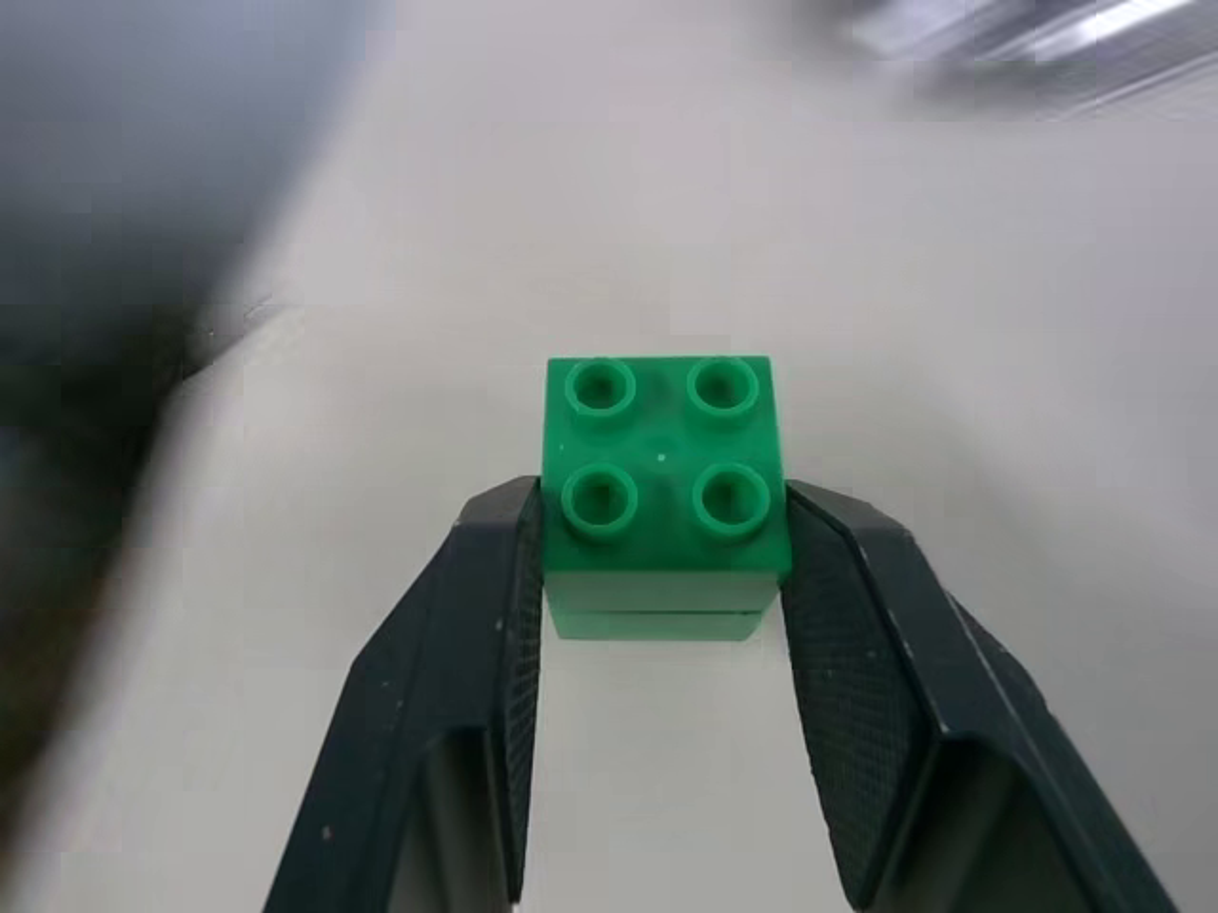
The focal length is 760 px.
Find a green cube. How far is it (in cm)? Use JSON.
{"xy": [665, 485], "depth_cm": 9.7}
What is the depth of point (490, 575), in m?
0.072
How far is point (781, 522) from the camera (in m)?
0.093
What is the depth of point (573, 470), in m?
0.098
